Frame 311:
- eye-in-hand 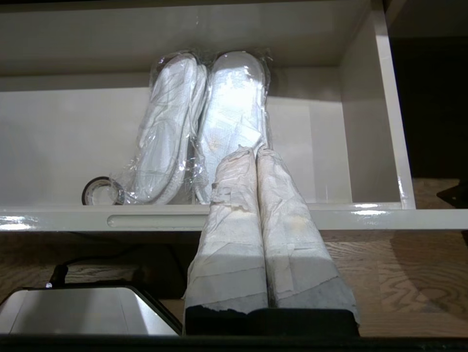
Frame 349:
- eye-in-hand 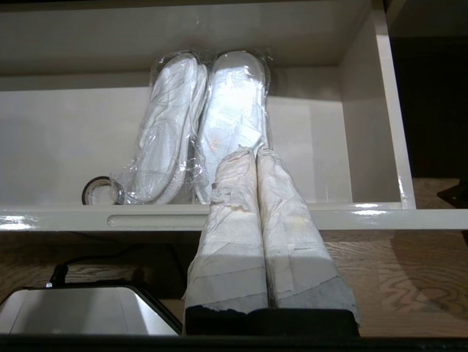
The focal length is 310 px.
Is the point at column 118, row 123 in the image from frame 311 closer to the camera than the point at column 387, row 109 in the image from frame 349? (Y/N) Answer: N
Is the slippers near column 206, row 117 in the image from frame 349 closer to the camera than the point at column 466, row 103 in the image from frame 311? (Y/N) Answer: Y
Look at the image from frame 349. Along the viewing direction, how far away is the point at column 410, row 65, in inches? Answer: 41 inches
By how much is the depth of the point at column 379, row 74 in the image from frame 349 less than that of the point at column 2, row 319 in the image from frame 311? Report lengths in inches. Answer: 8 inches
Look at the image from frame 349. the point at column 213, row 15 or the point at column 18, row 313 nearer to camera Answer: the point at column 213, row 15
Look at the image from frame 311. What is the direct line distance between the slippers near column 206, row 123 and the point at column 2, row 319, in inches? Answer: 22 inches
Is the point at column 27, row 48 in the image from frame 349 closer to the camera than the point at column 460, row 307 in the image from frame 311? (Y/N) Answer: Y
